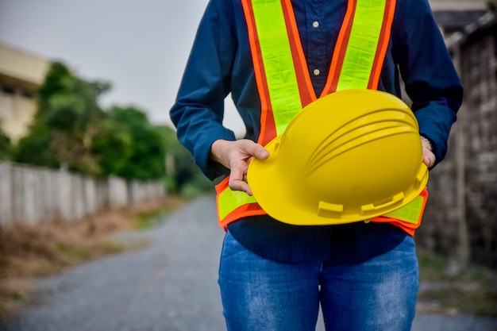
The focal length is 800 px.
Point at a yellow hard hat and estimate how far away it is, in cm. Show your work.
Position in the image: (342, 161)
Edges: (253, 194), (418, 132)
Span in pixels = √((418 − 253)² + (194 − 132)²) = 176 px
Real span ≈ 27.0 cm
Depth = focal length × real span ÷ span in pixels = 800 × 27.0 ÷ 176 = 122.7 cm
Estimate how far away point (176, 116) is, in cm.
141.5
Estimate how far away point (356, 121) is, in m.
1.204
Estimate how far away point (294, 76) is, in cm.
134.7
